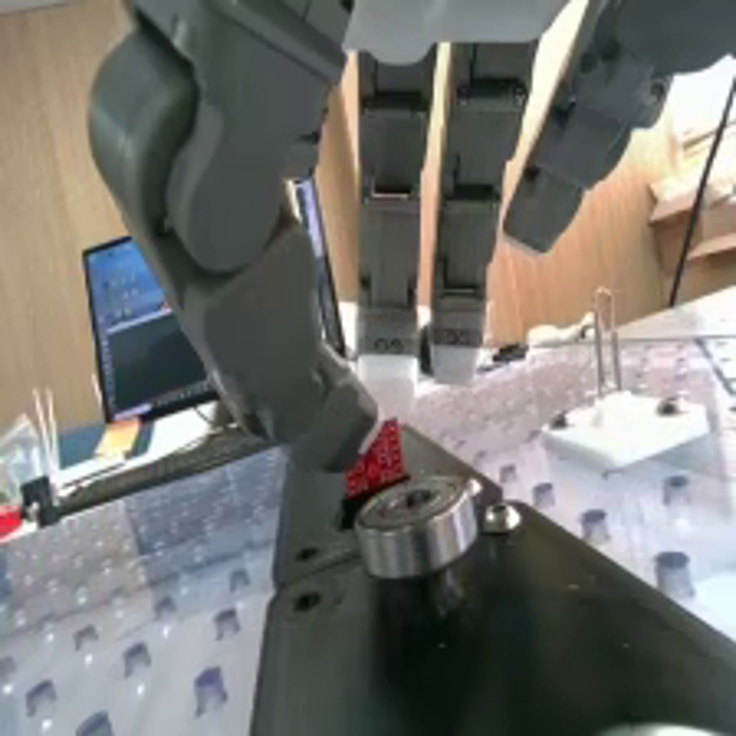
The span of the round metal fitting at <415, 527> from edge to edge is 2 centimetres.
